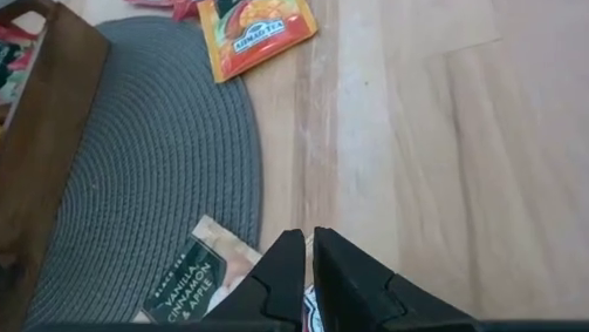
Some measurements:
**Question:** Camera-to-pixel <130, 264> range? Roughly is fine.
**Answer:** 20 cm.

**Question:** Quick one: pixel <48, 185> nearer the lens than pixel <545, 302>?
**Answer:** No.

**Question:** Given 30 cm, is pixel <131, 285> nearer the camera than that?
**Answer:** Yes.

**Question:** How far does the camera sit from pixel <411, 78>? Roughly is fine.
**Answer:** 17 cm.

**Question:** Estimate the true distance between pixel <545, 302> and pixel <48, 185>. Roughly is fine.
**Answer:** 27 cm.

